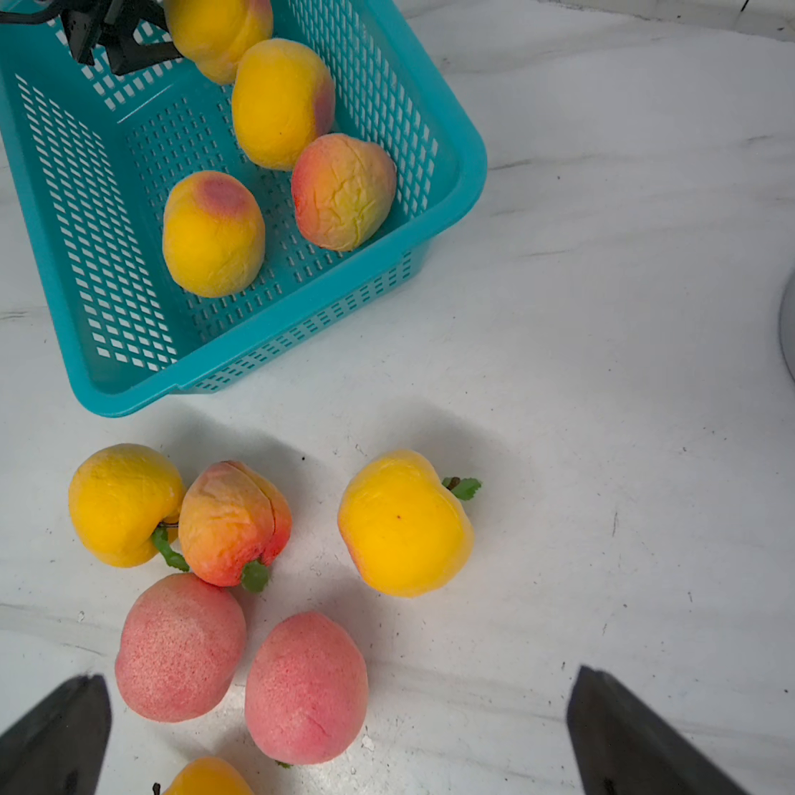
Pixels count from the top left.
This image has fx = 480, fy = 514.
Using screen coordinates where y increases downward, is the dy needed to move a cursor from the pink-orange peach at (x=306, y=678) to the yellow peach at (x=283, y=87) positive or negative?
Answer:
negative
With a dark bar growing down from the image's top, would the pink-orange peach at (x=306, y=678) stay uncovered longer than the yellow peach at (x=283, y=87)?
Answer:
yes
